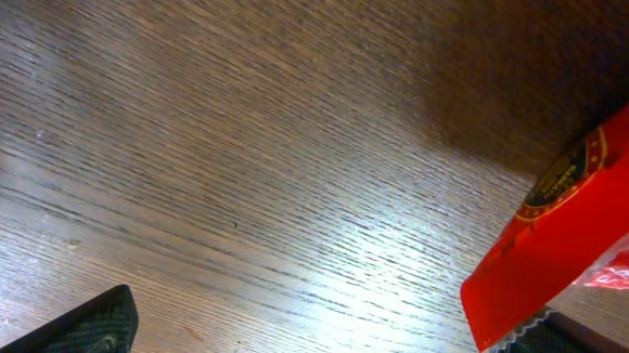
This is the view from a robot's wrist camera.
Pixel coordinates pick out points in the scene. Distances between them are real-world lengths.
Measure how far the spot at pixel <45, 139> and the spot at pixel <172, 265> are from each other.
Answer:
Somewhere around 6.3 centimetres.
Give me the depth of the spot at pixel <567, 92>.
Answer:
Estimated at 10.6 centimetres.
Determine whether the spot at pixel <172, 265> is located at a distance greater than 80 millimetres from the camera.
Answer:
yes
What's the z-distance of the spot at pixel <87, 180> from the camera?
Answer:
That's 12.1 centimetres.
